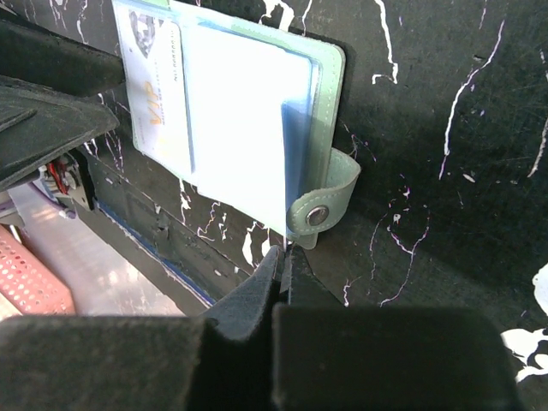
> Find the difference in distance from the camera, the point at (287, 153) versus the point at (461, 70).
5.2 cm.
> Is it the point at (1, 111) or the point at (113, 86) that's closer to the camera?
The point at (1, 111).
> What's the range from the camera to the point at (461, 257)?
14.2 cm.
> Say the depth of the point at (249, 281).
10.5 cm.
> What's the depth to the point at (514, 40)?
10.1 cm.
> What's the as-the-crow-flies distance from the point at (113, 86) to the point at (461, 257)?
22.6 cm.
